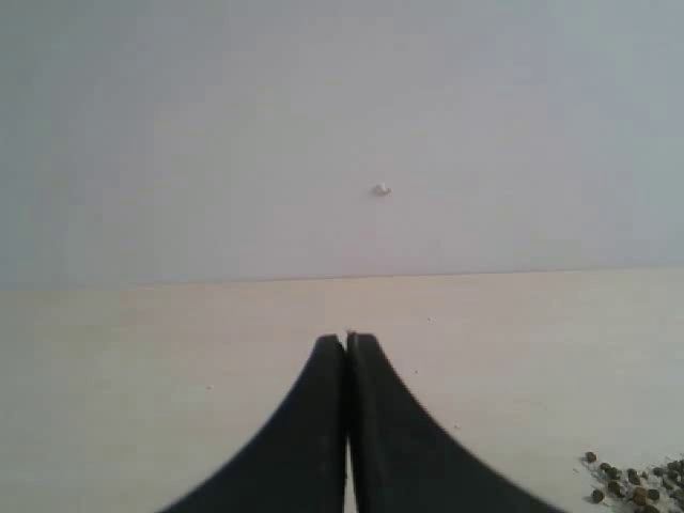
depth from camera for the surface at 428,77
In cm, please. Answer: 62.1
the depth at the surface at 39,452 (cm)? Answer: 40.7
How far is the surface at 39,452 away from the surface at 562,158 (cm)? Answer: 64.6
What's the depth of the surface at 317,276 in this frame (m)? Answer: 0.706
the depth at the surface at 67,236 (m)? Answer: 0.637
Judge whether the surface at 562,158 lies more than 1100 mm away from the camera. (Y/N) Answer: N
